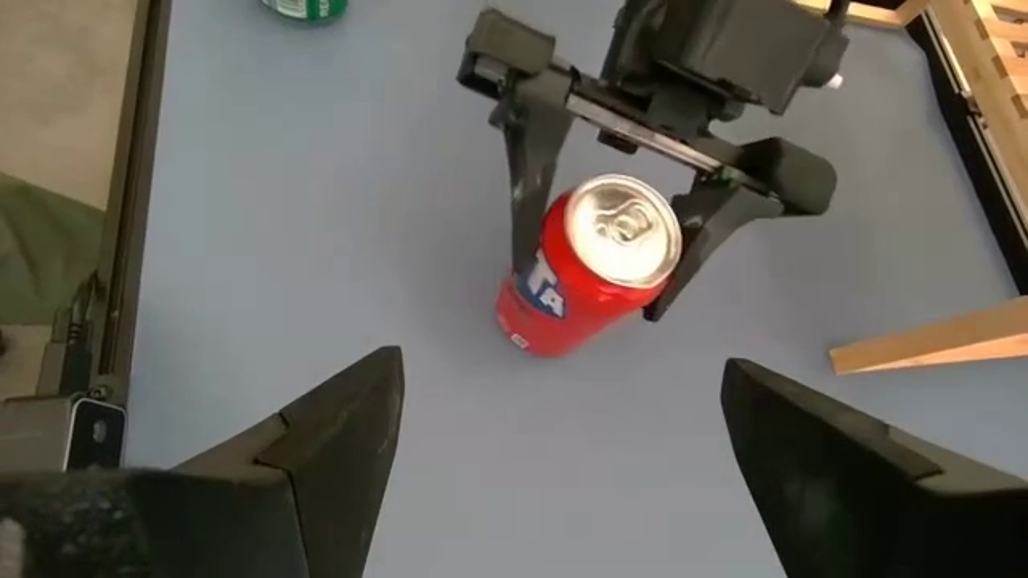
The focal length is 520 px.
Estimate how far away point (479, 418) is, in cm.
30.7
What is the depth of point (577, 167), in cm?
39.1
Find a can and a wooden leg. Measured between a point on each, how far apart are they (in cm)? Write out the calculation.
Can: pixel (607, 254), depth ≈ 23.4 cm
Wooden leg: pixel (980, 336), depth ≈ 30.4 cm
Offset in the image plane ≈ 23.7 cm
Depth offset = 30.4 - 23.4 = 7.0 cm
Distance = sqrt(offset in the image plane^2 + depth offset^2) = sqrt(23.7^2 + 7.0^2) = 24.7 cm
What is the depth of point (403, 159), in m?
0.35
